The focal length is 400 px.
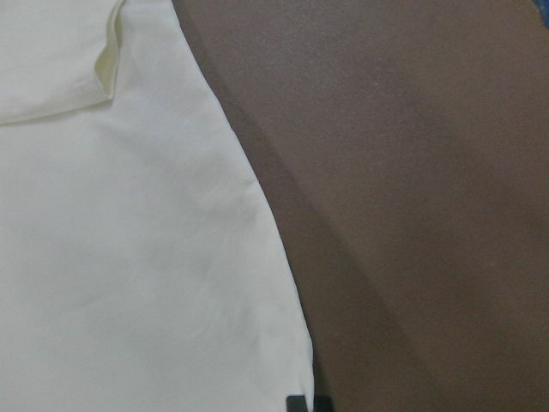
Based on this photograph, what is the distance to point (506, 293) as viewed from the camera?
0.168m

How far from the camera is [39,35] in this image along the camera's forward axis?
261 millimetres

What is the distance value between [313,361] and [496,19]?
7.45 inches

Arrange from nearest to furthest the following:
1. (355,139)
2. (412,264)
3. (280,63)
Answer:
(412,264), (355,139), (280,63)

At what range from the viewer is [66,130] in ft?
0.789

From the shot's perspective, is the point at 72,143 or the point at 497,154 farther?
the point at 72,143

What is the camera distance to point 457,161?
0.186 meters

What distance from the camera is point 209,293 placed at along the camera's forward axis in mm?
197

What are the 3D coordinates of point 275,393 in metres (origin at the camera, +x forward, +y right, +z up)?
(0.179, 0.000, -0.085)

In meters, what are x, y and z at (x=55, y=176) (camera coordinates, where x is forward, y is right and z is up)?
(0.234, -0.130, 0.017)

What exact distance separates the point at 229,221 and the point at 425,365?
111 mm

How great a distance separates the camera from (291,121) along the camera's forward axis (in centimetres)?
21.0

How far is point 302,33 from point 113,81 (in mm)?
115

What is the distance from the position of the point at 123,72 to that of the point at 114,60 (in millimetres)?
11

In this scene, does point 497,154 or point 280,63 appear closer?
point 497,154

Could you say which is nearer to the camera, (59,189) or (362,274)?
(362,274)

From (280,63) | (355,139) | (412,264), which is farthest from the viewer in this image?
(280,63)

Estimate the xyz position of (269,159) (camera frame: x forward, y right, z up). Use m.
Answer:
(0.208, -0.003, 0.024)

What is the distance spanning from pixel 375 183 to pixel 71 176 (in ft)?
0.565

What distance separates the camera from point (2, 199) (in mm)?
239

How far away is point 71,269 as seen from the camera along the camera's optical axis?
0.217m

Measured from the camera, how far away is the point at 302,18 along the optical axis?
0.224 metres

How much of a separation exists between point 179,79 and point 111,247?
10.2 cm
